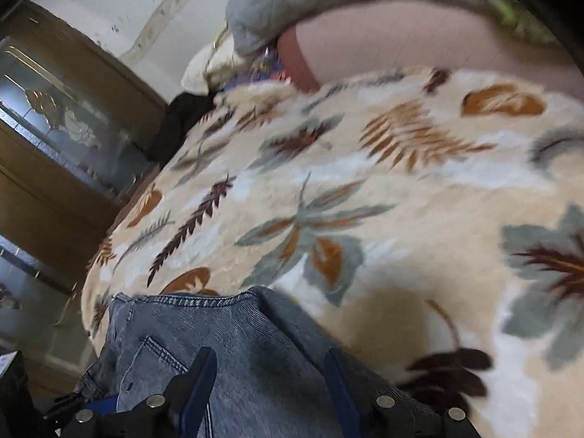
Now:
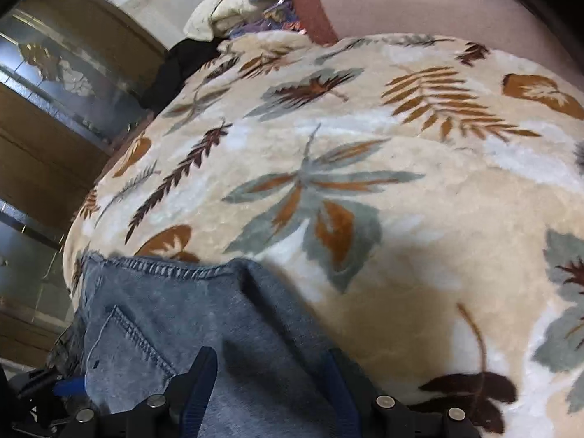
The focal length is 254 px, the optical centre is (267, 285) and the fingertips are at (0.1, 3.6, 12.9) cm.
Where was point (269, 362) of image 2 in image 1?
[283, 363]
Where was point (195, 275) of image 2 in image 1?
[220, 303]
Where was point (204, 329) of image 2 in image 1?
[230, 344]
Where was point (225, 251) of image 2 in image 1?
[241, 286]
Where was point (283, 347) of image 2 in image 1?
[295, 350]
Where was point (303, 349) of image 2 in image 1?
[310, 351]
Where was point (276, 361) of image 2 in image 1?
[289, 362]
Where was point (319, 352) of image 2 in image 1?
[323, 352]
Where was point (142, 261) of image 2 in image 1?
[171, 296]
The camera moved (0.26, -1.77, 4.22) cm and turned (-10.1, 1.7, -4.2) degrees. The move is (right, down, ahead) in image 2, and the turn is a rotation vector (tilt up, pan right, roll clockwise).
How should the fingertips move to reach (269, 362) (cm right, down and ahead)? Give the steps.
Same point in image 1: (283, 363)
Lens distortion: small
Corrected for the turn = (283, 363) rotated by (10.1, -1.7, 4.2) degrees = (271, 317)
Parallax in y = 317 - 362 = -45 px
Pixels from centre = 317 - 285 = 32 px
Depth = (focal length × move down - pixels from centre × move ahead) / parallax = (254 × (-1.77) - 32 × 4.22) / (-45) = (-449.58 - 135.04) / (-45) = -584.62 / (-45) = 13.0 cm
Right of the camera ≈ 0.1 cm
Down from the camera ≈ 4.1 cm
Offset = (right, down, depth) - fingertips = (0.1, 4.1, 13.0) - (0.1, 3.6, 12.9) = (0.0, 0.5, 0.1) cm
Is that point where the fingertips would close? yes
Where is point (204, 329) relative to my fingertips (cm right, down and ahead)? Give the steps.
Same point in image 1: (230, 344)
Lens distortion: small
Corrected for the turn = (230, 344) rotated by (10.1, -1.7, 4.2) degrees = (221, 295)
Parallax in y = 295 - 329 = -34 px
Pixels from centre = 295 - 285 = 10 px
Depth = (focal length × move down - pixels from centre × move ahead) / parallax = (254 × (-1.77) - 10 × 4.22) / (-34) = (-449.58 - 42.2) / (-34) = -491.78 / (-34) = 14.5 cm
Right of the camera = (x - centre x) × depth / focal length = (204 - 267) × 14.5 / 254 = -3.6 cm
Down from the camera = (y - centre y) × depth / focal length = (329 - 285) × 14.5 / 254 = 2.5 cm
Offset = (right, down, depth) - fingertips = (-3.6, 2.5, 14.5) - (0.1, 3.6, 12.9) = (-3.7, -1.1, 1.6) cm
Is that point where the fingertips would close? no
